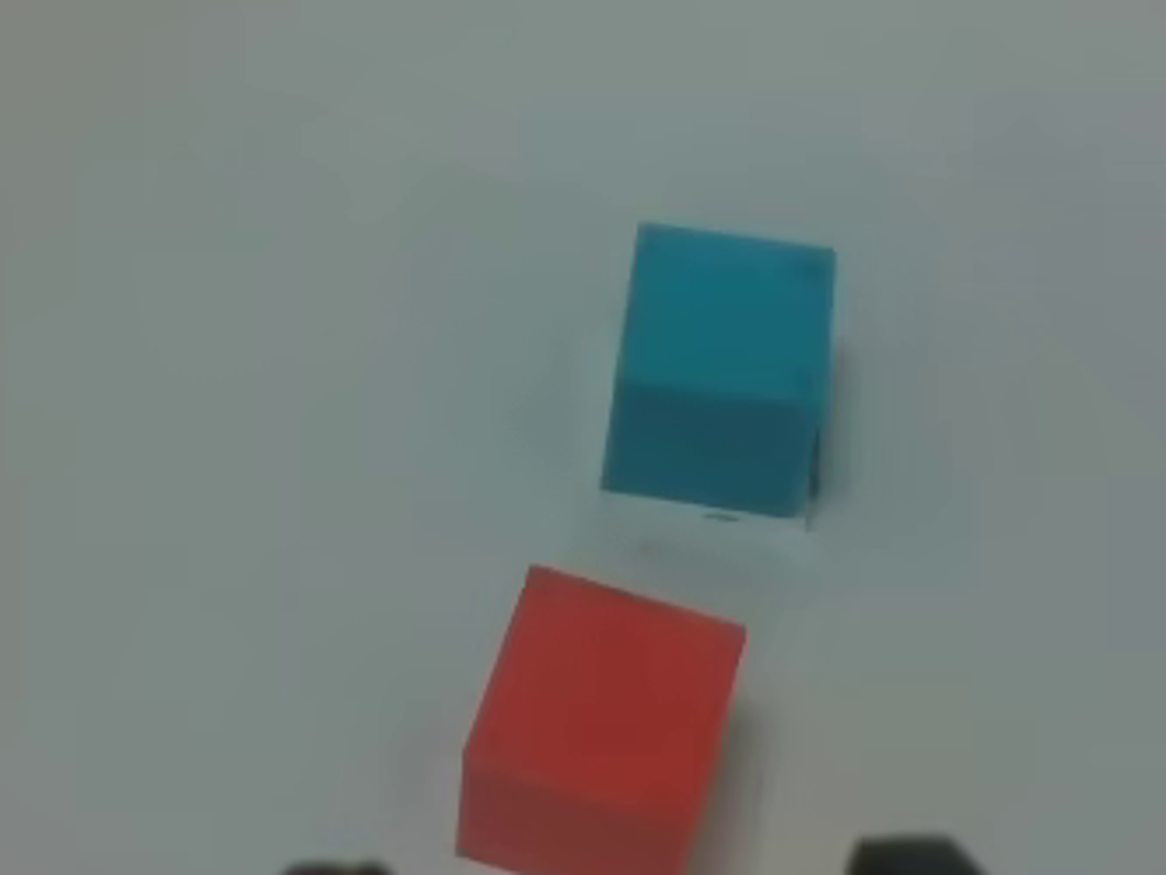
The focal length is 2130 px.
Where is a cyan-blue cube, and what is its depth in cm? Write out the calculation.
Position in the image: (719, 362)
Edges: (708, 506), (741, 235)
Span in pixels = sqrt((741 - 708)^2 + (506 - 235)^2) = 273 px
True span ≈ 5.5 cm
Distance from the camera = focal length * true span / span in pixels = 2130 * 5.5 / 273 = 42.9 cm
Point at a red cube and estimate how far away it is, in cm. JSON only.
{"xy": [607, 740], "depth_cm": 36.3}
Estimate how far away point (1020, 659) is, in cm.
42.2
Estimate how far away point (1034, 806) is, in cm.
40.2
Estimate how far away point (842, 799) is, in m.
0.400
